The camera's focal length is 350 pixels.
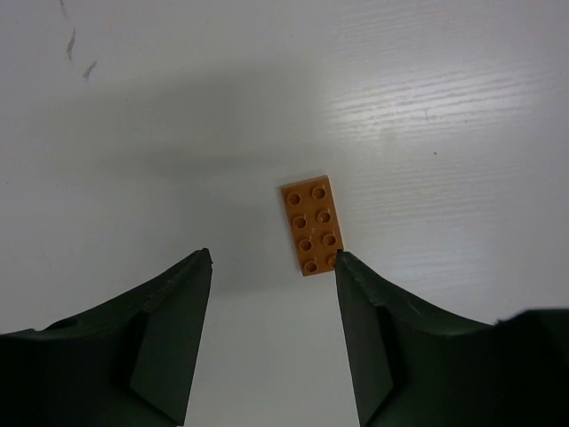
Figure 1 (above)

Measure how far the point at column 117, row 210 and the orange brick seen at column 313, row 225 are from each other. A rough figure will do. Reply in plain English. Taking depth into account, the point at column 117, row 210 and the orange brick seen at column 313, row 225 are 5 inches apart.
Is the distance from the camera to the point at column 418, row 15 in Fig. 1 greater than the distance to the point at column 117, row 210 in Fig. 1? no
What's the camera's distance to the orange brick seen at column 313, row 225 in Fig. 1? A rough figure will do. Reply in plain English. From where the picture was taken, the orange brick seen at column 313, row 225 in Fig. 1 is about 9 inches away.
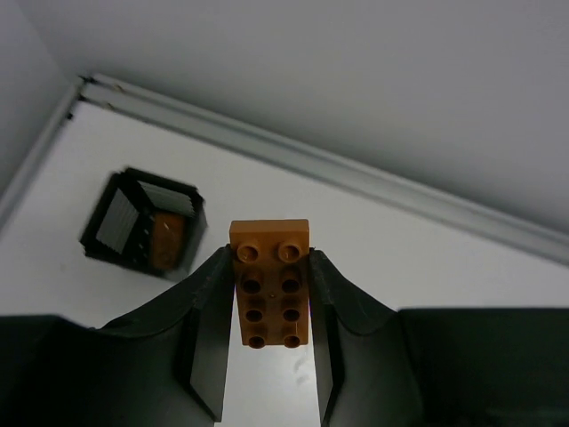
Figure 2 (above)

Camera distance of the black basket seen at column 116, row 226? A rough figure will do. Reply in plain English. From the lens, the black basket seen at column 116, row 226 is about 13 inches away.
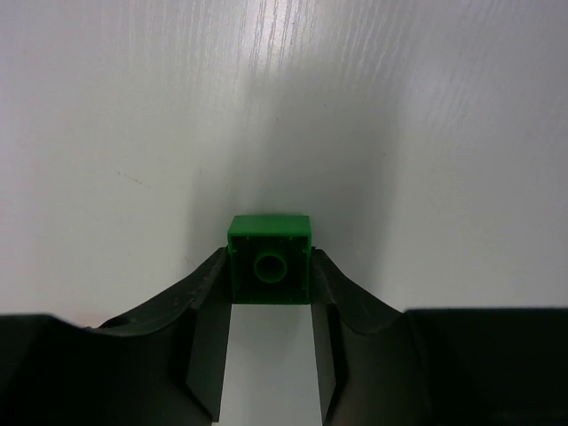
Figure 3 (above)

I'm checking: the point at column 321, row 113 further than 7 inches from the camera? no
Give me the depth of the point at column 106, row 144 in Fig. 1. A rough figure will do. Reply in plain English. The camera's distance to the point at column 106, row 144 in Fig. 1 comes out to 9 inches.
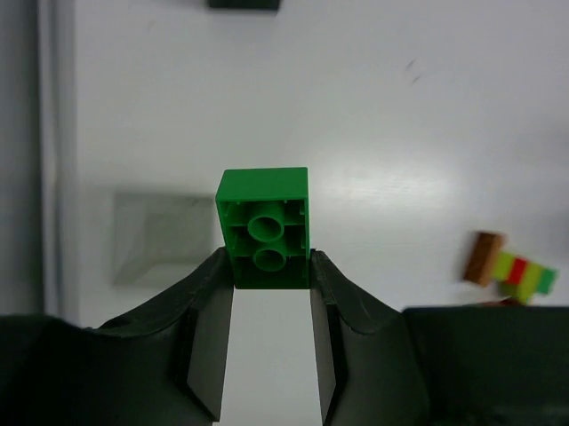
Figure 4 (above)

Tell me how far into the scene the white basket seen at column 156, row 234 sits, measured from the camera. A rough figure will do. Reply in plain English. The distance from the camera to the white basket seen at column 156, row 234 is 14 inches.
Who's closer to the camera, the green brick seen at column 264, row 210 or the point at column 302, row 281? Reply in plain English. Depth-wise, of the green brick seen at column 264, row 210 and the point at column 302, row 281, the nearer is the green brick seen at column 264, row 210.
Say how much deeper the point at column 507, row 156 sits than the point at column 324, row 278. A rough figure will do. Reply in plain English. The extra depth of the point at column 507, row 156 over the point at column 324, row 278 is 12 inches.
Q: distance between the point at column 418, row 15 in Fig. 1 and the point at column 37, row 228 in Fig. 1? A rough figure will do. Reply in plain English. The real-world distance between the point at column 418, row 15 in Fig. 1 and the point at column 37, row 228 in Fig. 1 is approximately 11 inches.
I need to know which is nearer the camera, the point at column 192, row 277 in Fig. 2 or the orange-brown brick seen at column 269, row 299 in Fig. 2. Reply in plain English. Of the two, the point at column 192, row 277 in Fig. 2 and the orange-brown brick seen at column 269, row 299 in Fig. 2, the one nearest the camera is the point at column 192, row 277 in Fig. 2.
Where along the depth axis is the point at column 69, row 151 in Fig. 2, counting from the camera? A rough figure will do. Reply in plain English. Seen from the camera, the point at column 69, row 151 in Fig. 2 lies at a depth of 16 inches.
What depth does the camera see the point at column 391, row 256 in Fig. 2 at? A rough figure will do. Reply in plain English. The point at column 391, row 256 in Fig. 2 sits 17 inches from the camera.
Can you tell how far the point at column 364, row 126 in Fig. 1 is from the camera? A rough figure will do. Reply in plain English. The estimated depth of the point at column 364, row 126 in Fig. 1 from the camera is 9 inches.
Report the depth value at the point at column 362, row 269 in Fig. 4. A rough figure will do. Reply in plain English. From where the picture was taken, the point at column 362, row 269 in Fig. 4 is about 15 inches away.
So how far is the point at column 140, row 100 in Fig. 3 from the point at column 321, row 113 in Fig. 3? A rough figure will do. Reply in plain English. The actual distance between the point at column 140, row 100 in Fig. 3 and the point at column 321, row 113 in Fig. 3 is close to 3 inches.
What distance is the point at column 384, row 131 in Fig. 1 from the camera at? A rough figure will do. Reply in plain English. Along the camera's viewing axis, the point at column 384, row 131 in Fig. 1 is 9 inches out.
